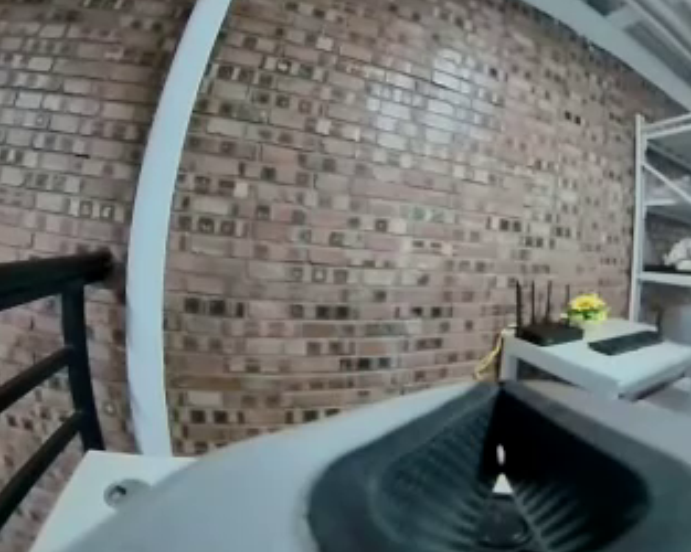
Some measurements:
Operator: Work out how far pixel (186, 213) is from the camera's viewpoint. Give it in centimetres.
Robot: Depth: 104.9 cm.
Operator: What's the depth of pixel (349, 387) in this frame (centimetres)?
Robot: Pixel (349, 387) sits about 119.8 cm away.
Operator: Could you estimate how far pixel (336, 325) is from the camera (centimetres)?
Robot: I'd say 116.5 cm.
Operator: Estimate the camera's range to pixel (530, 283). Give it in centimetres.
Robot: It's roughly 127.8 cm from the lens.
Operator: How far is pixel (299, 327) from me, looking through this camera (centimetres)?
Robot: It's about 114.6 cm away.
Operator: distance camera pixel (228, 316)
Give it in centimetres.
Robot: The depth is 110.7 cm.
